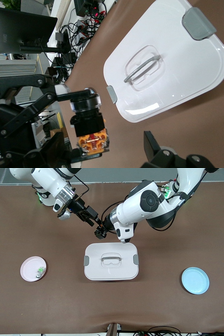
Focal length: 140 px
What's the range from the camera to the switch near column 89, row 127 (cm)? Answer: About 16 cm.
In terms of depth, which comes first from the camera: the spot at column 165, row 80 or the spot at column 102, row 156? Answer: The spot at column 165, row 80.
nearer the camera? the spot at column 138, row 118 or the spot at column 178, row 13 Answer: The spot at column 178, row 13.
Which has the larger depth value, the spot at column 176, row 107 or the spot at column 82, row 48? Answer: The spot at column 82, row 48.
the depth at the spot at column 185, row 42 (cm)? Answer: About 28 cm.
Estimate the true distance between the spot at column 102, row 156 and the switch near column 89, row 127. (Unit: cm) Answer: About 81 cm.
